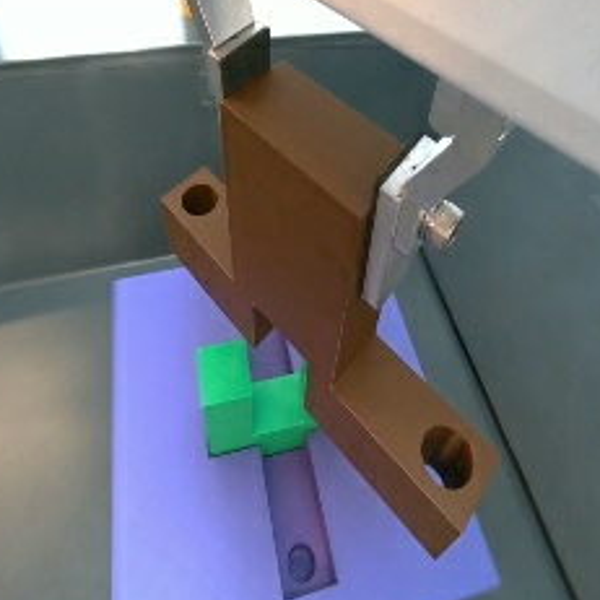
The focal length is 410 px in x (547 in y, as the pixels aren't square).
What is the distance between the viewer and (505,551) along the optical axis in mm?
313

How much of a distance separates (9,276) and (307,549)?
33.7 centimetres

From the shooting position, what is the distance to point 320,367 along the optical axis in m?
0.16

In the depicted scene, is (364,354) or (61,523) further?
(61,523)

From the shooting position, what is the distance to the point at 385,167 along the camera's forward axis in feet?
0.39

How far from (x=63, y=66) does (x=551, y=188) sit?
0.42 metres

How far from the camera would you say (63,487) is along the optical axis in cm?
30.3

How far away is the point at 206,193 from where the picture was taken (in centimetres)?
22.2

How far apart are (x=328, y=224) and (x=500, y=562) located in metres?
0.29

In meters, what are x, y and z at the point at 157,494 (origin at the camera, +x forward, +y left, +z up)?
(0.256, 0.092, -0.094)

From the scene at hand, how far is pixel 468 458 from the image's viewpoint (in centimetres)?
15.8

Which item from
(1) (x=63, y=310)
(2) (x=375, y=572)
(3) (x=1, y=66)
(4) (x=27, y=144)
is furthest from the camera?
(1) (x=63, y=310)

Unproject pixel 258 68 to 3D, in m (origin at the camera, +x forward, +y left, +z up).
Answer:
(0.139, 0.014, 0.060)

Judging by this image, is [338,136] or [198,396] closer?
[338,136]

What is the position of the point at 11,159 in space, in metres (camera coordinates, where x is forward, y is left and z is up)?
(0.333, 0.245, 0.090)

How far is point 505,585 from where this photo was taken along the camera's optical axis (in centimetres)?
30.2

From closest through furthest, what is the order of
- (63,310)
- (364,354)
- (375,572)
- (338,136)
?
(338,136) < (364,354) < (375,572) < (63,310)

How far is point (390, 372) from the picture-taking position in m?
0.17

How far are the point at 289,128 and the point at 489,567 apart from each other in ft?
0.79

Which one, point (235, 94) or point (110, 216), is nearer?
point (235, 94)

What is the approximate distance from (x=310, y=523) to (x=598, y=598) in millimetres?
204

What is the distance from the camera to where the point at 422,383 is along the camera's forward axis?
17.0 cm

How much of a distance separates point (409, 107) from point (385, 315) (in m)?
0.17
